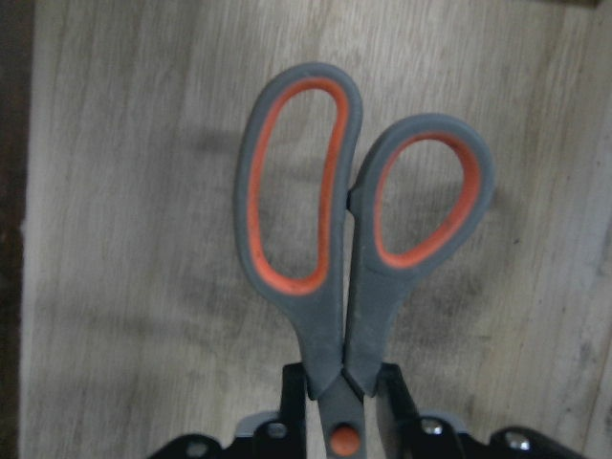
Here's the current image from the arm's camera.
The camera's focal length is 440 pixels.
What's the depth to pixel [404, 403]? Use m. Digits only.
0.13

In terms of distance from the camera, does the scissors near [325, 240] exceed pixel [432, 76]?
nope

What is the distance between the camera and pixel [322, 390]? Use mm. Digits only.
146

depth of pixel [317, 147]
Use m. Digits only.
0.18

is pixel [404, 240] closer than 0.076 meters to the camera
nope

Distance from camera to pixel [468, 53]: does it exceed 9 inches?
nope

